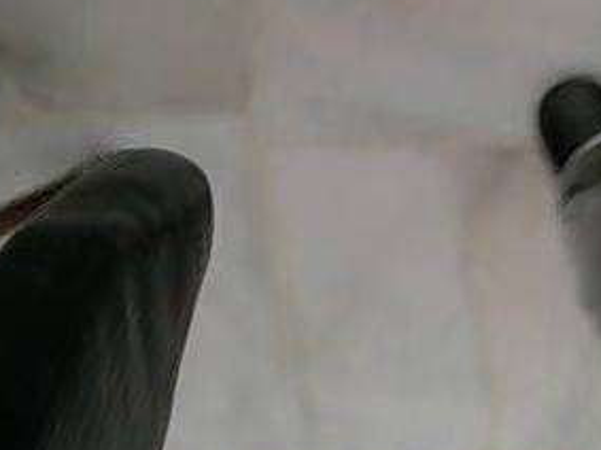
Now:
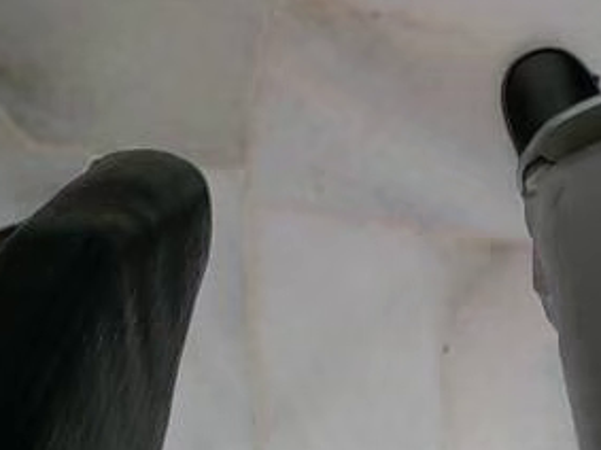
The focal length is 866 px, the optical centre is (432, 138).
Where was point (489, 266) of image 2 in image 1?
[499, 170]
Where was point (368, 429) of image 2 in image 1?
[402, 350]
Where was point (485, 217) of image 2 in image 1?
[488, 121]
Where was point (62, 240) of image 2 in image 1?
on the gripper
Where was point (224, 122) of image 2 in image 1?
[222, 67]
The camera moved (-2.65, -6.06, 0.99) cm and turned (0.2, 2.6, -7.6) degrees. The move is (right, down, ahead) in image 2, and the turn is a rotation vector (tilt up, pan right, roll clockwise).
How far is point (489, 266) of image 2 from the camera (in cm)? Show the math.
In image 1: (499, 170)
Lens distortion: small
With the camera's turn undone = (499, 170) rotated by (-0.2, -2.6, 7.6) degrees = (455, 179)
Parallax in y = 179 - 266 = -87 px
Pixels from centre = 179 - 138 = 41 px
Depth = (focal length · move down - pixels from centre · move ahead) / parallax = (866 · (-6.06) - 41 · 0.99) / (-87) = (-5247.96 - 40.59) / (-87) = -5288.55 / (-87) = 60.8 cm
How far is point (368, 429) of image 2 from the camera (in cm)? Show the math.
In image 1: (402, 350)
Lens distortion: small
With the camera's turn undone = (402, 350) rotated by (-0.2, -2.6, 7.6) degrees = (335, 345)
Parallax in y = 345 - 429 = -84 px
Pixels from centre = 345 - 138 = 207 px
Depth = (focal length · move down - pixels from centre · move ahead) / parallax = (866 · (-6.06) - 207 · 0.99) / (-84) = (-5247.96 - 204.93) / (-84) = -5452.89 / (-84) = 64.9 cm
